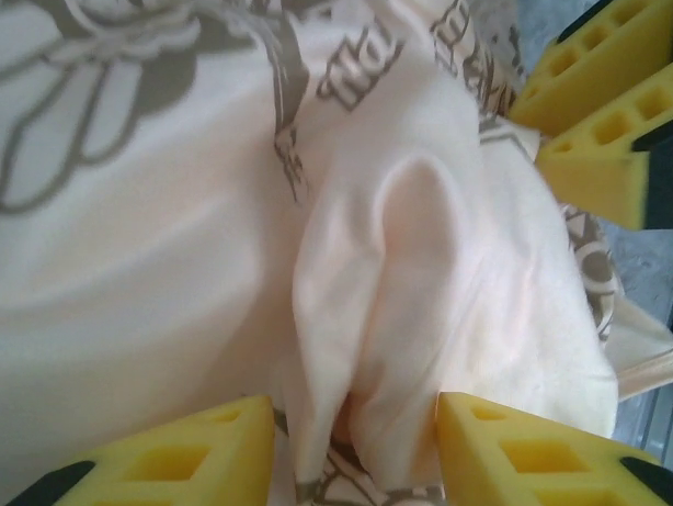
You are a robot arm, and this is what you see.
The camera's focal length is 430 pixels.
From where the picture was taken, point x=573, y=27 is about 15.7 centimeters away.
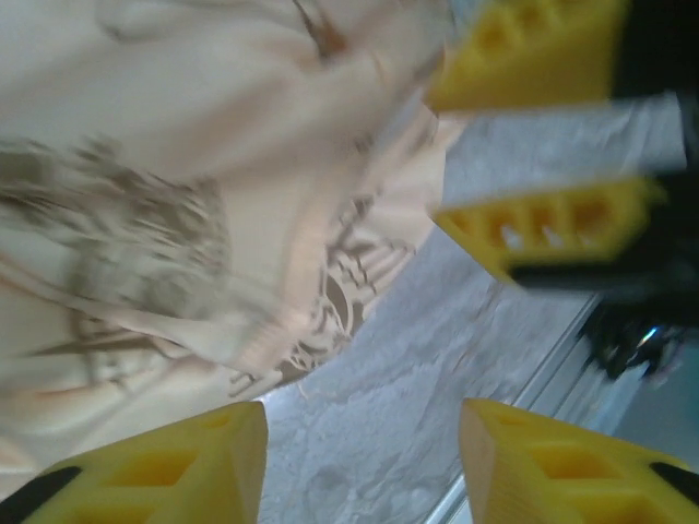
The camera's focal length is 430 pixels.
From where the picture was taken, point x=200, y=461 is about 6.5 centimeters away.
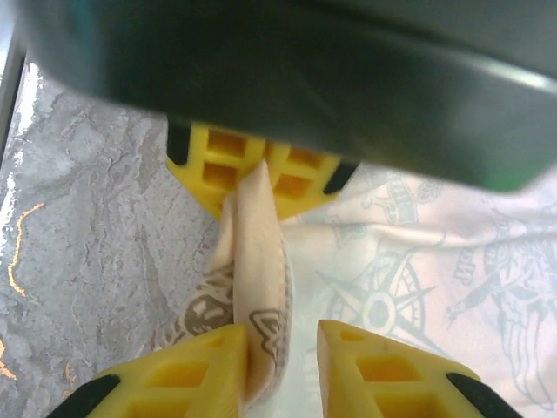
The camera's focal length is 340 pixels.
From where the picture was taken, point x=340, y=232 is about 18.8 centimeters away.
